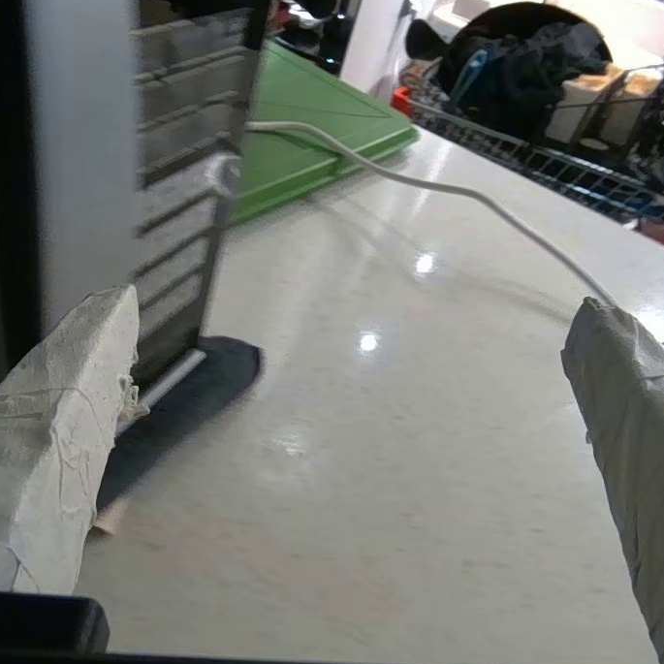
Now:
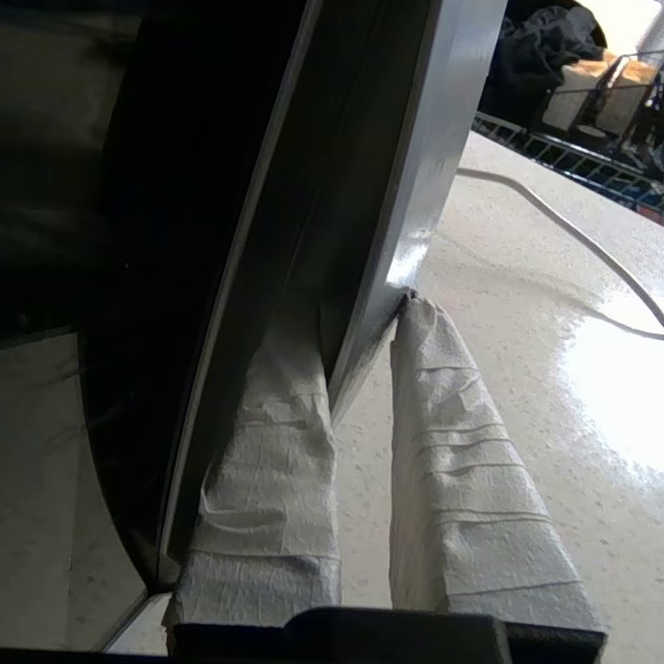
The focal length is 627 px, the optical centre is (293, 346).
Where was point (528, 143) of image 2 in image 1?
[531, 157]
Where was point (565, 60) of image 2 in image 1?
[567, 75]
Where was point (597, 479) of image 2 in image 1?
[539, 473]
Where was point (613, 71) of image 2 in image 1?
[616, 85]
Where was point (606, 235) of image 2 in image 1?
[584, 245]
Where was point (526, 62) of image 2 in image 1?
[528, 78]
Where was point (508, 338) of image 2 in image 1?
[468, 343]
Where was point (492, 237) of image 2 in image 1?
[465, 248]
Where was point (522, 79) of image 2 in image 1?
[525, 95]
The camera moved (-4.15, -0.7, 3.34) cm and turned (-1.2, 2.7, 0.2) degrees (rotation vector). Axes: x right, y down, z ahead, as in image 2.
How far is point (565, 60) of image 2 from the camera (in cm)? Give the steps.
In image 1: (567, 75)
Lens distortion: small
Corrected for the turn = (567, 75) rotated by (1.2, -2.7, -0.2) degrees = (534, 64)
Disparity in x = 534 - 565 = -31 px
Pixels from centre = 534 - 293 = 241 px
Depth = (focal length * move right - pixels from centre * move ahead) / disparity = (627 * (-4.15) - 241 * 3.34) / (-31) = (-2602.05 - 804.94) / (-31) = -3406.99 / (-31) = 109.9 cm
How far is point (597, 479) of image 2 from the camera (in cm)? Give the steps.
In image 1: (539, 473)
Lens distortion: small
Corrected for the turn = (539, 473) rotated by (1.2, -2.7, -0.2) degrees = (505, 457)
Disparity in x = 505 - 597 = -92 px
Pixels from centre = 505 - 293 = 212 px
Depth = (focal length * move right - pixels from centre * move ahead) / disparity = (627 * (-4.15) - 212 * 3.34) / (-92) = (-2602.05 - 708.08) / (-92) = -3310.13 / (-92) = 36.0 cm
